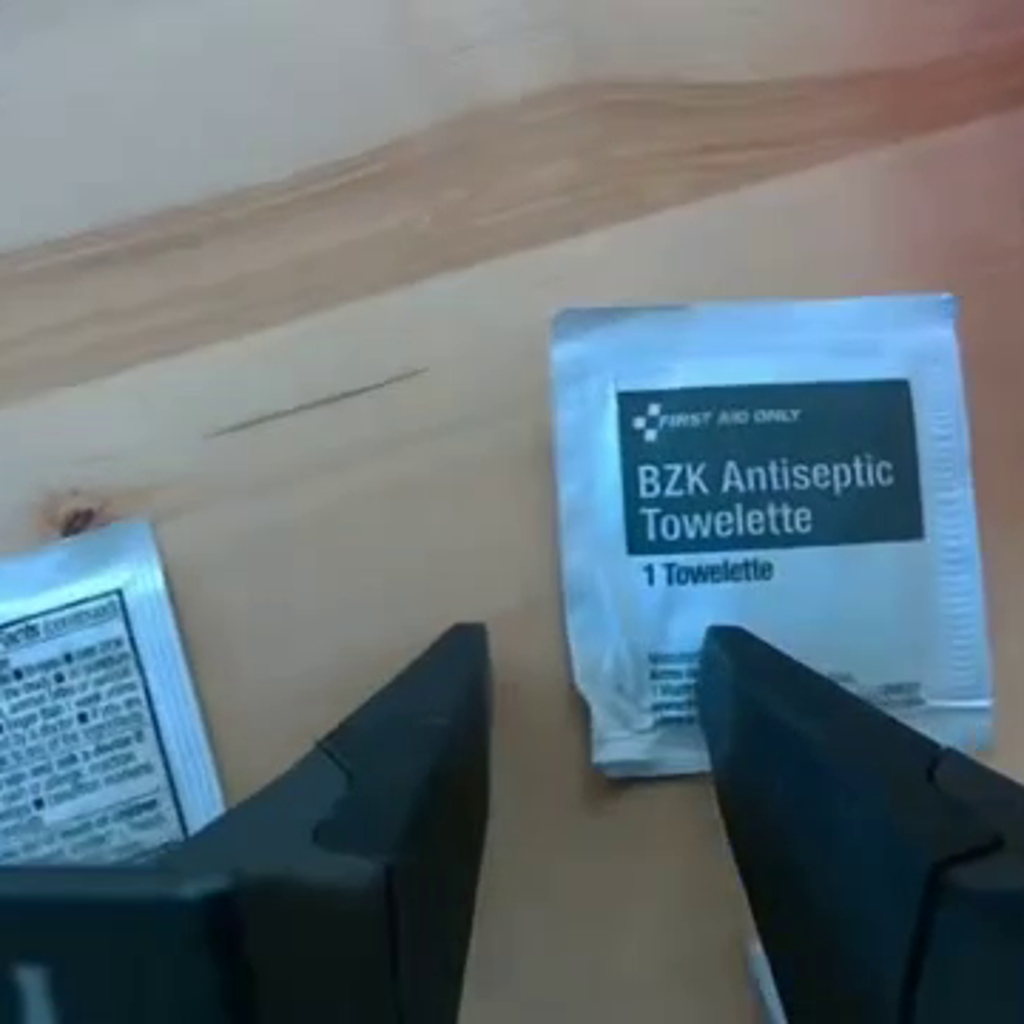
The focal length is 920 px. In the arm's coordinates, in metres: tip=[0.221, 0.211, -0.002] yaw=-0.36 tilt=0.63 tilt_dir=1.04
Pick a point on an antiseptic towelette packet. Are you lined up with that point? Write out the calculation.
Antiseptic towelette packet: at (775, 513)
Spot straight below the gripper: (612, 683)
Gap right in the image ≈ 0.016 m
Gap up in the image ≈ 0.018 m
Image right, in the arm's axes = (cos(yaw), sin(yaw)) = (cos(-0.36), sin(-0.36)) = (0.936, -0.352)
Image up, in the arm's axes = (-sin(yaw), cos(yaw)) = (0.352, 0.936)
Move = gap right × image right + gap up × image up = 0.016 × (0.936, -0.352) + 0.018 × (0.352, 0.936) = (0.021, 0.011) m
New position = tip + move = (0.221, 0.211) + (0.021, 0.011) = (0.242, 0.222) m
Distance to move = √(0.021² + 0.011²) = 0.024 m
Lined up (within 0.02 m)? 0.024 ≥ 0.02, so no
